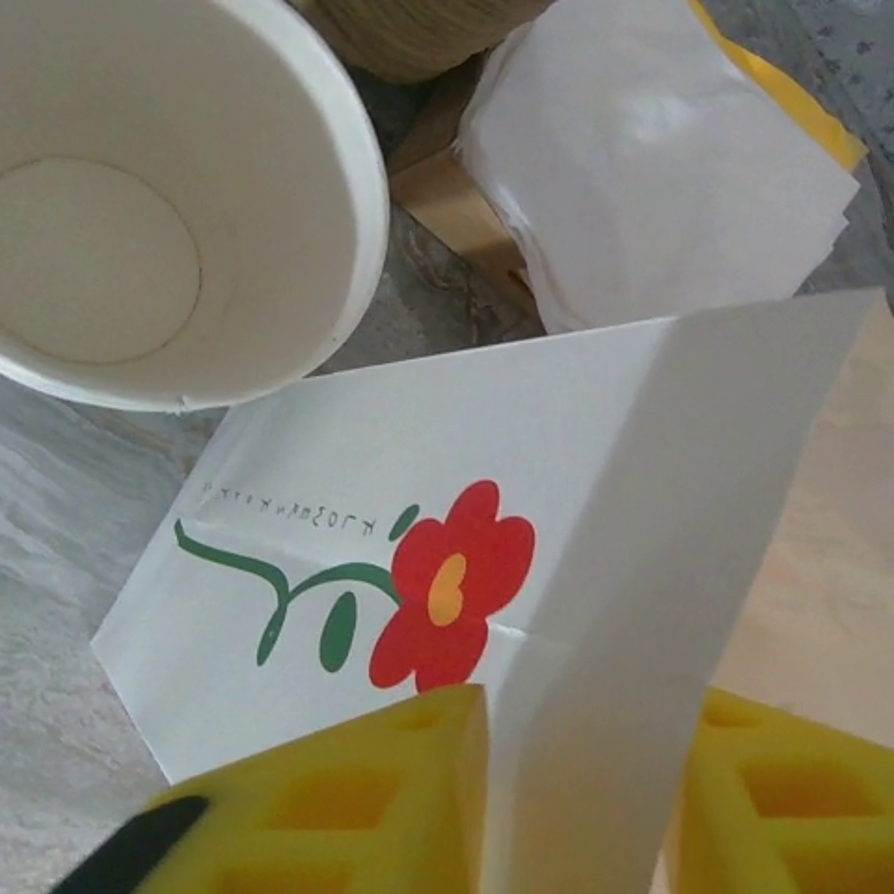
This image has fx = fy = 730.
> Is the bag at (x=380, y=466) sitting left or right of the lidless white cup at (x=120, y=187) in the photo?
Right.
> Picture-wise, does getting the bag at (x=380, y=466) to the lidless white cup at (x=120, y=187) require moving it down or up?
Up.
